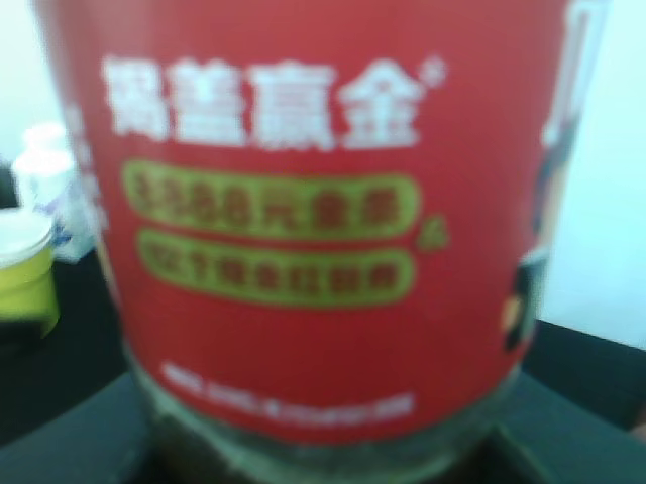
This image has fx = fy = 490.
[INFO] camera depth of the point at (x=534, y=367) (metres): 0.404
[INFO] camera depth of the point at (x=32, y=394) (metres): 0.394
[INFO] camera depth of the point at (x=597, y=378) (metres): 0.392
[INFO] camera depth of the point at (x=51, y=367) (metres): 0.418
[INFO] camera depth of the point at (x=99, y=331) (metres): 0.454
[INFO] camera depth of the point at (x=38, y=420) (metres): 0.372
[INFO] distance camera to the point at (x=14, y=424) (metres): 0.371
